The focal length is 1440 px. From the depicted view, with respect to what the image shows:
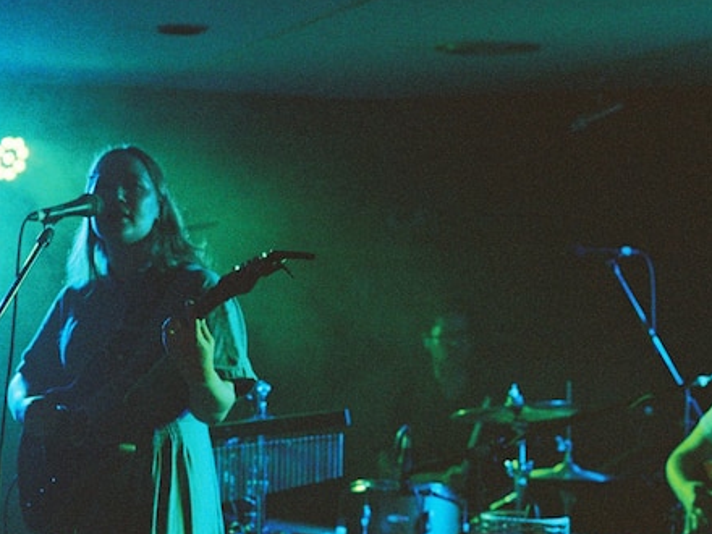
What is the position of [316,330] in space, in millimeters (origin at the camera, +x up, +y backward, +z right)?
(-363, -8187, -225)

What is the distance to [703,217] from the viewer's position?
750 centimetres

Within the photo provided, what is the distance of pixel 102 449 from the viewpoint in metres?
4.15

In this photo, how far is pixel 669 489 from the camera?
710 cm

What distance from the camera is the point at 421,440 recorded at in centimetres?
821

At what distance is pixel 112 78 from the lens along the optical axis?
24.3ft

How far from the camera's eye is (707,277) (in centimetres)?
752

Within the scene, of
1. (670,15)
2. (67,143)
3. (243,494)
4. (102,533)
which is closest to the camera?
(102,533)

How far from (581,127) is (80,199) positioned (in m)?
3.97

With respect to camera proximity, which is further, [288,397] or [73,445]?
[288,397]

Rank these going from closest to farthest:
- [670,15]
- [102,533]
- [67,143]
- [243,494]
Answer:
[102,533], [670,15], [243,494], [67,143]

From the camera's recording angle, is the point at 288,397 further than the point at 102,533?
Yes

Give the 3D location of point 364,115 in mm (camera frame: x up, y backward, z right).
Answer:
(850, -8140, 49)

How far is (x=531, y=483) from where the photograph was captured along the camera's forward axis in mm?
6963

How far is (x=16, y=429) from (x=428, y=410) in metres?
2.30

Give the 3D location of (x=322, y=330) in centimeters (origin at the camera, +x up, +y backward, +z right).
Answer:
(-36, -820, -19)

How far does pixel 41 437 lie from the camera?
4.27 metres

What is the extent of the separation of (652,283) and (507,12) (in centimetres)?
271

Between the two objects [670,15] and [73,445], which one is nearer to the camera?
[73,445]

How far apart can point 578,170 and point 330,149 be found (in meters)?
1.37

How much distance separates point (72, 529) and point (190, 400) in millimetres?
529

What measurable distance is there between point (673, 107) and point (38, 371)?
13.6 feet

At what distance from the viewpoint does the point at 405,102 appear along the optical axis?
8142mm
